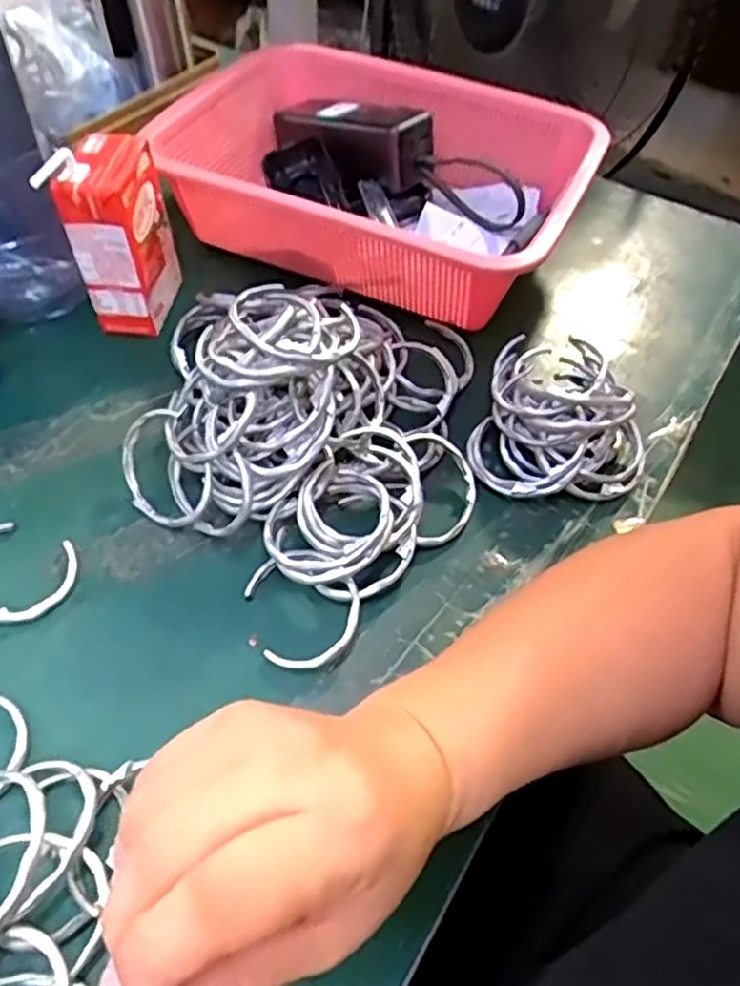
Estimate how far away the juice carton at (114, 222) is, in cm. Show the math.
Opposite edges: (64, 147), (157, 336)
True span ≈ 13.7 cm
Span in pixels = sqrt((157 - 64)^2 + (336 - 147)^2) = 211 px
Focal length ≈ 700 px
Distance = focal length * true span / span in pixels = 700 * 13.7 / 211 = 45.5 cm
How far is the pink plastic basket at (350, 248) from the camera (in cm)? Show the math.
Opposite edges: (155, 116), (553, 245)
True span ≈ 31.6 cm
Span in pixels = sqrt((553 - 155)^2 + (245 - 116)^2) = 418 px
Distance = focal length * true span / span in pixels = 700 * 31.6 / 418 = 52.9 cm
